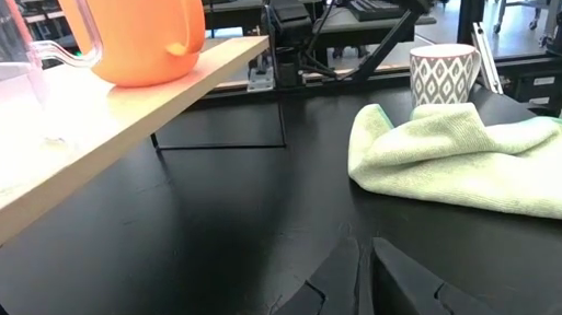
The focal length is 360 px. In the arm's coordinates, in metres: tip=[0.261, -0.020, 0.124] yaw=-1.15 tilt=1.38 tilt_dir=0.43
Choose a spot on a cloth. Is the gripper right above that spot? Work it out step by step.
Cloth: pixel (477, 159)
Where the gripper would land: below the image
Gap right in the image ≈ 0.136 m
Gap up in the image ≈ 0.249 m
Image right, in the arm's axes = (cos(yaw), sin(yaw)) = (cos(-1.15), sin(-1.15)) = (0.408, -0.913)
Image up, in the arm's axes = (-sin(yaw), cos(yaw)) = (0.913, 0.408)
Move = gap right × image right + gap up × image up = 0.136 × (0.408, -0.913) + 0.249 × (0.913, 0.408) = (0.283, -0.023) m
Goal = tip + move = (0.261, -0.020) + (0.283, -0.023) = (0.544, -0.043) m
Length of the move = √(0.283² + (-0.023)²) = 0.284 m
Lined up (within 0.02 m)? 0.284 ≥ 0.02, so no
